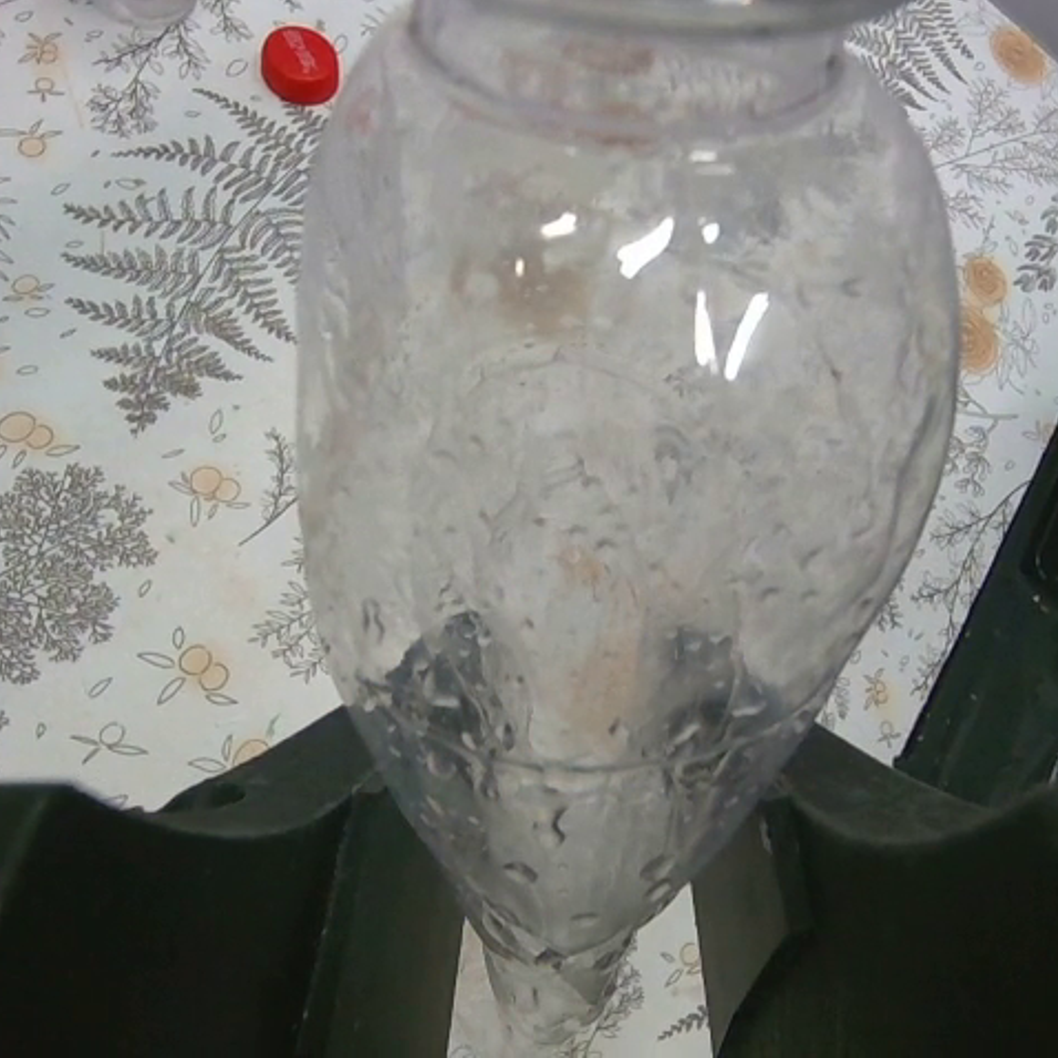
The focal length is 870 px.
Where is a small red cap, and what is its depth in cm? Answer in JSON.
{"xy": [297, 56], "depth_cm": 33.9}
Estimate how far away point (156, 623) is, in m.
0.275
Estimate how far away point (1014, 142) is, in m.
0.486
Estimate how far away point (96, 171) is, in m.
0.311
